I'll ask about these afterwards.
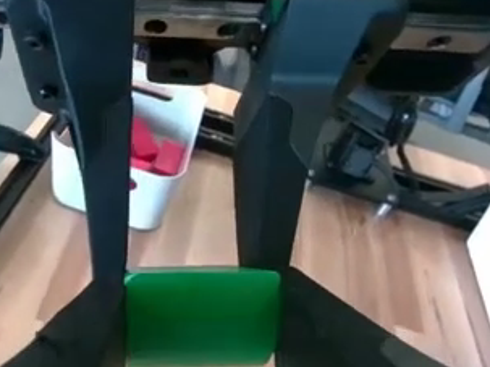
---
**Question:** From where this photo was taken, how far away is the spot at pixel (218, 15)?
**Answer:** 152 millimeters.

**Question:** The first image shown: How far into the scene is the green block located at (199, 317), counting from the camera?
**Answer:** 96 millimeters.

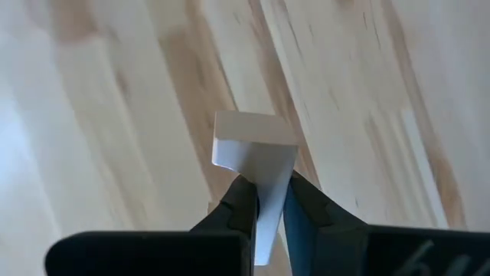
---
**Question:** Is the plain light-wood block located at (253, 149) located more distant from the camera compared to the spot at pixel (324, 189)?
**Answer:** No.

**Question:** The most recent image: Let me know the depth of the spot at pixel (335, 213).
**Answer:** 69 millimeters.

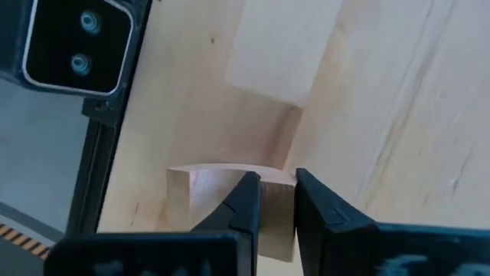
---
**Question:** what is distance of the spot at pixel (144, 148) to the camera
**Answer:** 138 millimeters.

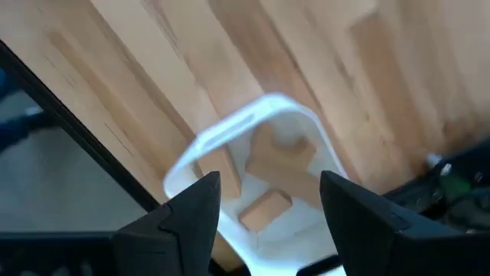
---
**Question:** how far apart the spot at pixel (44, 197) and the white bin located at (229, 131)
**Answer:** 879 millimeters.

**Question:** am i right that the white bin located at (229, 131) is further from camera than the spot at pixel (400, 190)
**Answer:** No.

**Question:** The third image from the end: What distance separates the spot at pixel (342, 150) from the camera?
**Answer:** 202 millimeters.

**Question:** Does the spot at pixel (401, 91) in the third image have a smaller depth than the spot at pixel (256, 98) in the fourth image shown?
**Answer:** Yes.

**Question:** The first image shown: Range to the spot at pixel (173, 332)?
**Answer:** 94 millimeters.

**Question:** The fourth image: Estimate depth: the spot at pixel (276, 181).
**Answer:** 283 millimeters.

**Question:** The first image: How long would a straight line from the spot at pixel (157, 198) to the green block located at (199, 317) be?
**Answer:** 436 millimeters.

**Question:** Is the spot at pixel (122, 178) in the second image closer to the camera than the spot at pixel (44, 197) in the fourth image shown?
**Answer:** Yes.

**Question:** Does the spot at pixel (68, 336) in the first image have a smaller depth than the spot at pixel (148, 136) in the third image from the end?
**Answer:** Yes.

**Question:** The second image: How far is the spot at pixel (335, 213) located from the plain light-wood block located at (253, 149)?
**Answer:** 34 millimeters.

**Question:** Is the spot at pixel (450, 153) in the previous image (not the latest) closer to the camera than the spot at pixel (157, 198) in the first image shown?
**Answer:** Yes.

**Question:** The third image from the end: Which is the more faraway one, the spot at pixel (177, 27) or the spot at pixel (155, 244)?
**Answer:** The spot at pixel (177, 27).

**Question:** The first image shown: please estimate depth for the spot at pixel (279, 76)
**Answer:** 142 millimeters.

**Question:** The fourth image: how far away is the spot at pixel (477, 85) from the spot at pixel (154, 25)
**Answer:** 340 millimeters.

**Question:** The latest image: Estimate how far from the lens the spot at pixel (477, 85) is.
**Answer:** 263 millimeters.

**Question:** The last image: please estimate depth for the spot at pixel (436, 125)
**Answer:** 280 millimeters.

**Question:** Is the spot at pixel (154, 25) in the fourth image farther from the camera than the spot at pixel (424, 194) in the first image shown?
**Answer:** No.

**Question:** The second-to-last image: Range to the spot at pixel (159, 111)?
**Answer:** 134 millimeters.

